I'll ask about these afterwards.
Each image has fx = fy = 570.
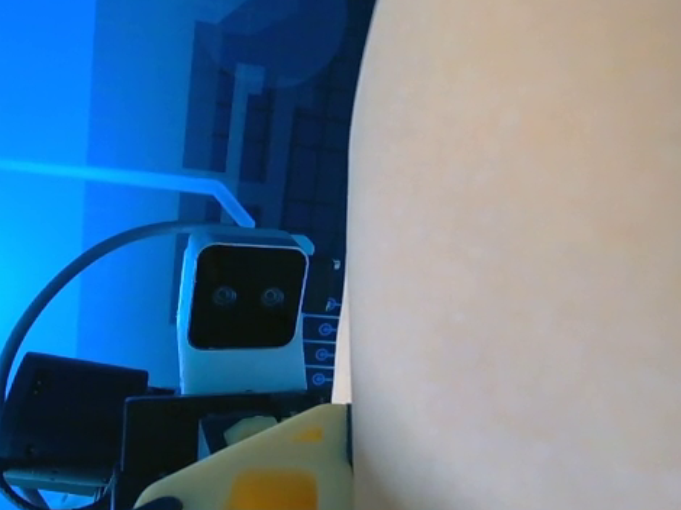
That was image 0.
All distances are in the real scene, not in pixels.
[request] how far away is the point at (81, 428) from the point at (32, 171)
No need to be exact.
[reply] My estimate is 49 centimetres.
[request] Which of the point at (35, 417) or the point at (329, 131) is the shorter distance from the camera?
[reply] The point at (35, 417), by the look of it.
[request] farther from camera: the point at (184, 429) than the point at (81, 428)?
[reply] no
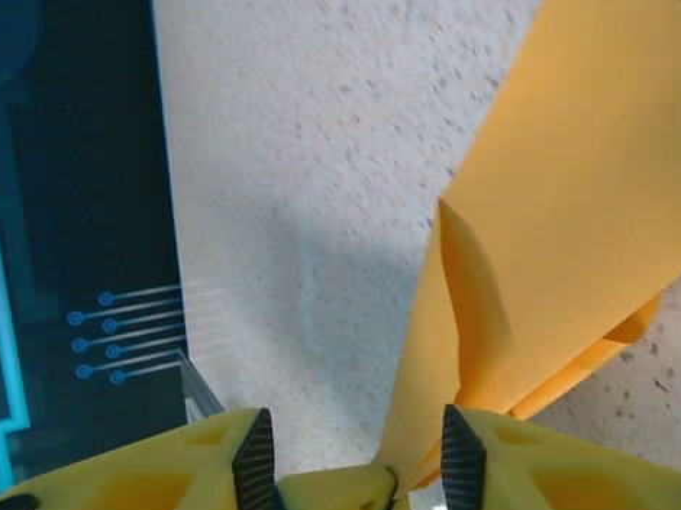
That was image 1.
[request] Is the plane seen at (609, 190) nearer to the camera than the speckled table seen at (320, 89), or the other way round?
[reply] The nearer one is the plane.
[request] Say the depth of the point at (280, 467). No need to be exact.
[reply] I'd say 48 centimetres.
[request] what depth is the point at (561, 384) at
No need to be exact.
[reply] Roughly 18 centimetres.
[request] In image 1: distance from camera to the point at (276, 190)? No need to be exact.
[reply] Approximately 39 centimetres.
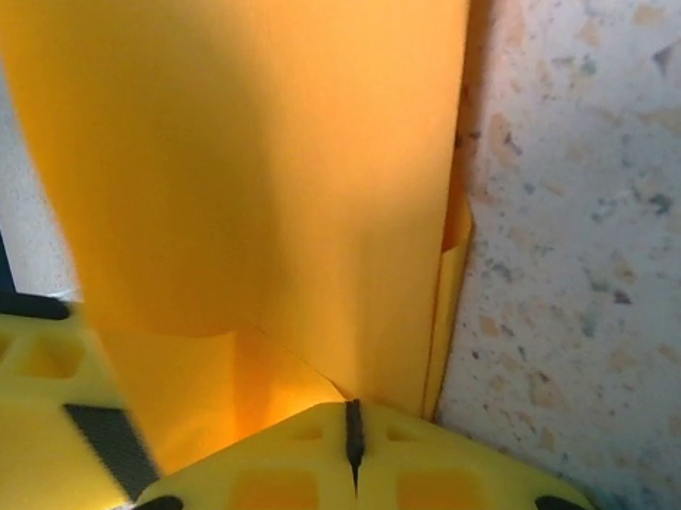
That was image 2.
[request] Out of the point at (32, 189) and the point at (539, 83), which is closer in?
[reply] The nearer one is the point at (539, 83).
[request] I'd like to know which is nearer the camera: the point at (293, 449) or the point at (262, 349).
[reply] the point at (293, 449)
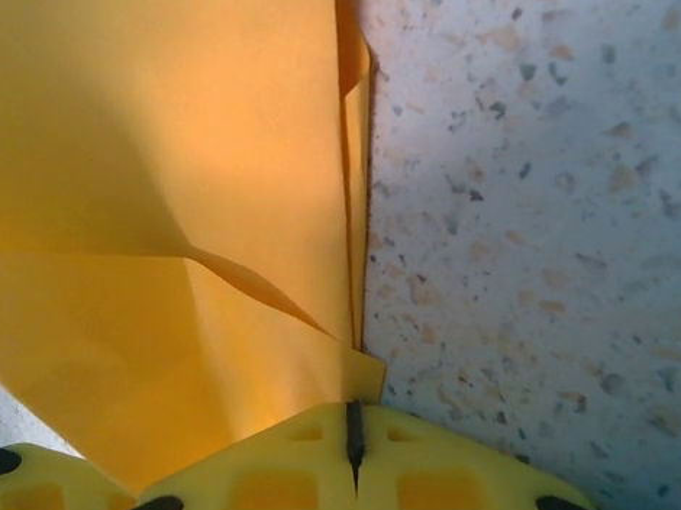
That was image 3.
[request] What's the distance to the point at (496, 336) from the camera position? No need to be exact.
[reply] That's 7 centimetres.
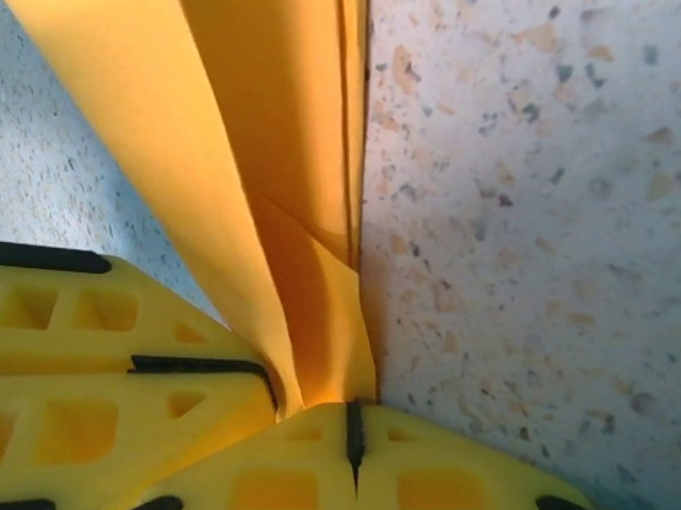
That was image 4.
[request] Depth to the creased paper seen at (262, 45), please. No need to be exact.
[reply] 7 centimetres.
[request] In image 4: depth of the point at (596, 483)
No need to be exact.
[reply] The depth is 7 centimetres.
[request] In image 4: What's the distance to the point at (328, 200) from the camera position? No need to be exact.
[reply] Looks like 8 centimetres.
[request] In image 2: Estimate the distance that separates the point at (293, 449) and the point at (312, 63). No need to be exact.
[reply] My estimate is 5 centimetres.
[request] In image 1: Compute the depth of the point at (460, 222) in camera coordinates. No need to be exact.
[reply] Close to 21 centimetres.
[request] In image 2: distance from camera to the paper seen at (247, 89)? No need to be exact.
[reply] About 8 centimetres from the camera.
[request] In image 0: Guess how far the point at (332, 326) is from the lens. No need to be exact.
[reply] 78 centimetres.
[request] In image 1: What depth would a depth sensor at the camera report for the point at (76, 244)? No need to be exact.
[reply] 72 centimetres.
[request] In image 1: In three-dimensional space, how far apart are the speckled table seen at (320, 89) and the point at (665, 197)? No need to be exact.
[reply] 21 centimetres or so.
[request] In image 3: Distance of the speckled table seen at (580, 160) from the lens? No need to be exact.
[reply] Somewhere near 6 centimetres.
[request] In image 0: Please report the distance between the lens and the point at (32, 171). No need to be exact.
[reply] 65 centimetres, roughly.
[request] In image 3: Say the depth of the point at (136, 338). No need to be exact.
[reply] Estimated at 10 centimetres.
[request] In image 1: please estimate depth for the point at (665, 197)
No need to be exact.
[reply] Close to 14 centimetres.
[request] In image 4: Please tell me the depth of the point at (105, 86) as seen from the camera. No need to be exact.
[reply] It's about 8 centimetres away.
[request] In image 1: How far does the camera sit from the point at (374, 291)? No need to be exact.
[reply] 29 centimetres or so.
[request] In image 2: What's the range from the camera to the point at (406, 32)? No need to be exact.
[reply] The point at (406, 32) sits about 6 centimetres away.
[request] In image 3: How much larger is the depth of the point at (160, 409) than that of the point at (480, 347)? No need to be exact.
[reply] 4 centimetres, approximately.
